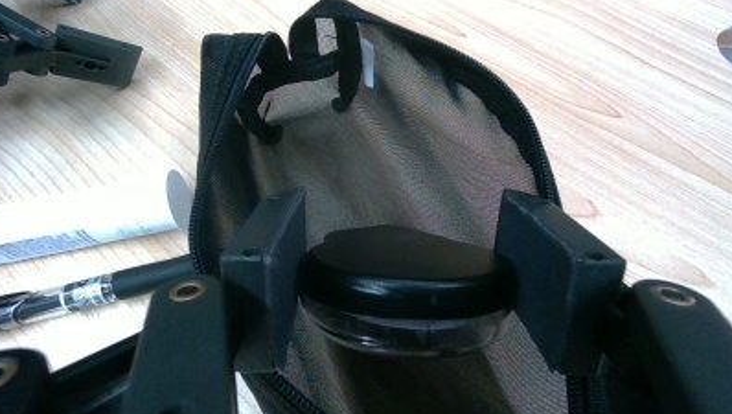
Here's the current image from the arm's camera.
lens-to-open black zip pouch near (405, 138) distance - 202 mm
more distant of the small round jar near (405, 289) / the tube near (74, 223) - the tube
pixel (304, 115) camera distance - 208 mm
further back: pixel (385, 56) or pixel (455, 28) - pixel (455, 28)
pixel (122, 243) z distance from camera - 177 mm
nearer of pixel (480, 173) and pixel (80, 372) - pixel (80, 372)
